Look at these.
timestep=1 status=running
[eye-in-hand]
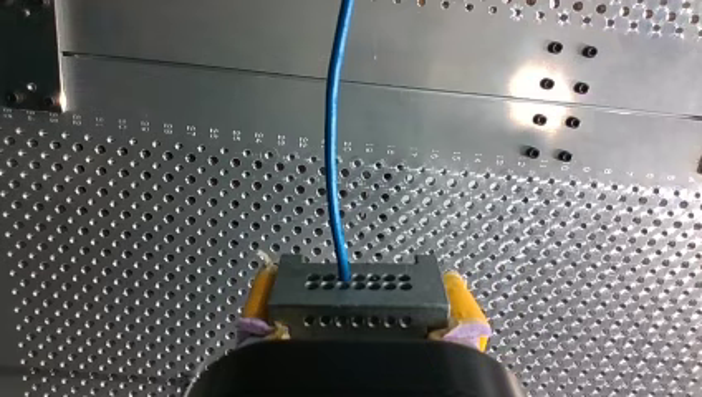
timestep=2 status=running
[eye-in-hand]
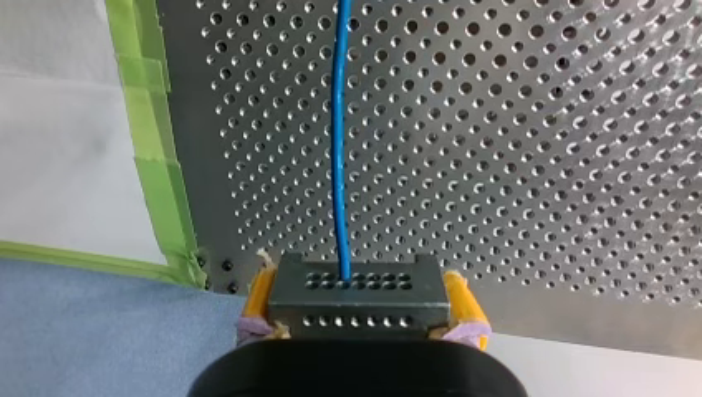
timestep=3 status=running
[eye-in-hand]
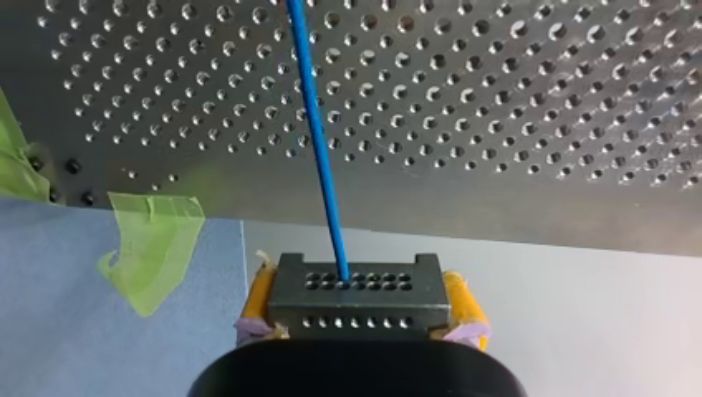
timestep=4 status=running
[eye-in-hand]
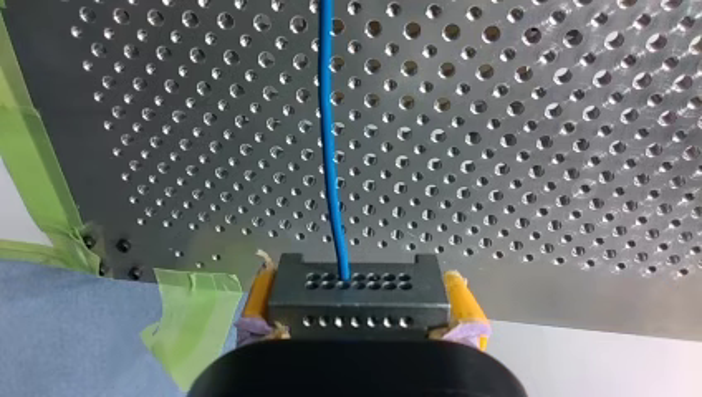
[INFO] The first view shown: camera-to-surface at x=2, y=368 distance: 0.518m.
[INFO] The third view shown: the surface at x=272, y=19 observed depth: 0.277m.
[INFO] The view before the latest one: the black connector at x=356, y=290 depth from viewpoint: 0.114m.
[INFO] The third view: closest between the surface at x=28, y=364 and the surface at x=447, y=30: The surface at x=447, y=30.
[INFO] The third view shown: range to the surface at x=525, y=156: 0.322m.
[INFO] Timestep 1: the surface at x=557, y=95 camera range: 0.436m.
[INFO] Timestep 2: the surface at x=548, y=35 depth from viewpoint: 0.322m.
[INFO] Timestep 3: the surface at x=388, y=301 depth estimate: 0.110m.
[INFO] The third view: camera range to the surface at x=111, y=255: 0.386m.
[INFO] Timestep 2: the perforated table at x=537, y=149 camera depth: 0.367m.
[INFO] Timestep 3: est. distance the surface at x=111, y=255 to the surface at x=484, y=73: 0.301m.
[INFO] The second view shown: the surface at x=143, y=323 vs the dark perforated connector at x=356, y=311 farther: The surface at x=143, y=323.
